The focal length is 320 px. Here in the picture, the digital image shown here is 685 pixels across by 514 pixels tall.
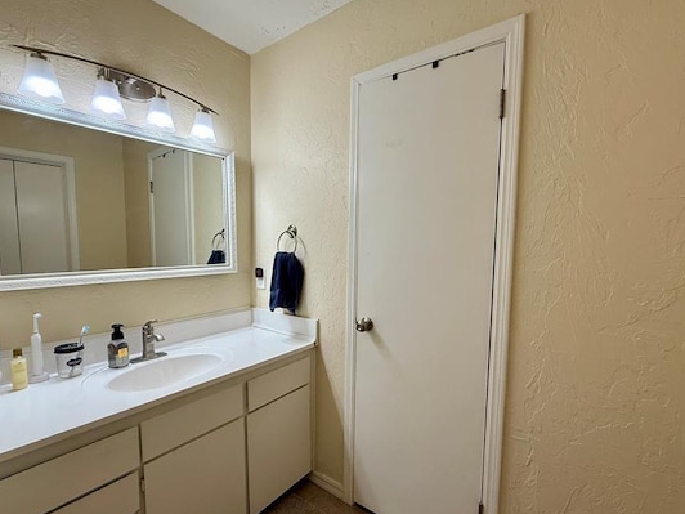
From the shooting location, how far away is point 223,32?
185 centimetres

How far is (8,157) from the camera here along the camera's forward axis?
4.20ft

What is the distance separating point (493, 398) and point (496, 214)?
69 centimetres

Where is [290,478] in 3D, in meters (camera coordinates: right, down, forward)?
(-0.27, 1.16, 1.66)

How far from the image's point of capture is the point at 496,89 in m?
1.16

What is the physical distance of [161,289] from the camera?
67.3 inches

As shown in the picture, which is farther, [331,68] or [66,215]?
[331,68]

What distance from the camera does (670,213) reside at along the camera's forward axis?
0.87 m

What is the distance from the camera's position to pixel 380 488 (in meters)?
1.52

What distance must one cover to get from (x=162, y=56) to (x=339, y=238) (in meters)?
1.25

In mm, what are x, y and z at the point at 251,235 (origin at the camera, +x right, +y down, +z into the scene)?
(-573, -135, 2110)

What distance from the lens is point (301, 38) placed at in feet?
5.85

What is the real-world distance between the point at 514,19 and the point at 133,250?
183 cm

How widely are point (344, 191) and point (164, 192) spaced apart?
3.03 ft

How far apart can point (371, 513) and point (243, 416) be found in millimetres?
832

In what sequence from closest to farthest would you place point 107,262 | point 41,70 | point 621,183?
point 621,183, point 41,70, point 107,262

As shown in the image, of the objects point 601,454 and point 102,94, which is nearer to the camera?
point 601,454

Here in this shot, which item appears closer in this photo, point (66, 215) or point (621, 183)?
point (621, 183)

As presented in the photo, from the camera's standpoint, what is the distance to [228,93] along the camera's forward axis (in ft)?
6.40

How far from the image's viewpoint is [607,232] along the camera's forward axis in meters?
0.96

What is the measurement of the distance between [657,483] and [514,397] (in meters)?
0.43

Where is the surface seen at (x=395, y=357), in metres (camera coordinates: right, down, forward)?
(0.25, 0.46, 1.44)

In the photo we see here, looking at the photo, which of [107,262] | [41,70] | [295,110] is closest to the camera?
[41,70]
